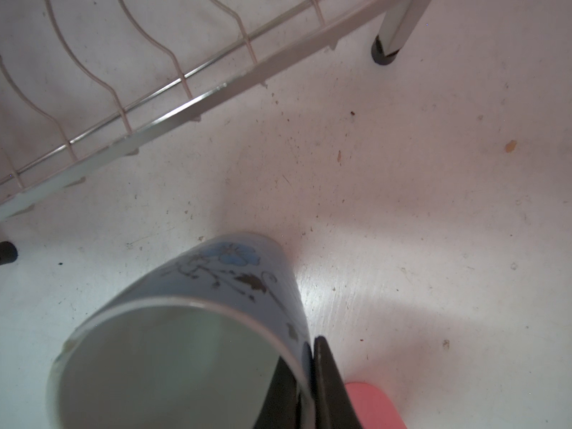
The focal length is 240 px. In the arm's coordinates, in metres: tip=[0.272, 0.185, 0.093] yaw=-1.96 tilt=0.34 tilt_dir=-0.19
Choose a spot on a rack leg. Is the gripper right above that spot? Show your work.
Rack leg: pixel (402, 16)
Going straight down, the gripper lands at: (306, 271)
Offset right in the picture ≈ 0.044 m
Offset up in the picture ≈ 0.132 m
Picture right, in the arm's axes = (cos(yaw), sin(yaw)) = (cos(-1.96), sin(-1.96)) = (-0.379, -0.925)
Picture up, in the arm's axes = (-sin(yaw), cos(yaw)) = (0.925, -0.379)
Move = offset right × picture right + offset up × picture up = 0.044 × (-0.379, -0.925) + 0.132 × (0.925, -0.379) = (0.105, -0.091) m
Target = tip + move = (0.272, 0.185) + (0.105, -0.091) = (0.377, 0.094) m
Length of the move = √(0.105² + (-0.091)²) = 0.139 m
Lined up (within 0.02 m)? 0.139 ≥ 0.02, so no
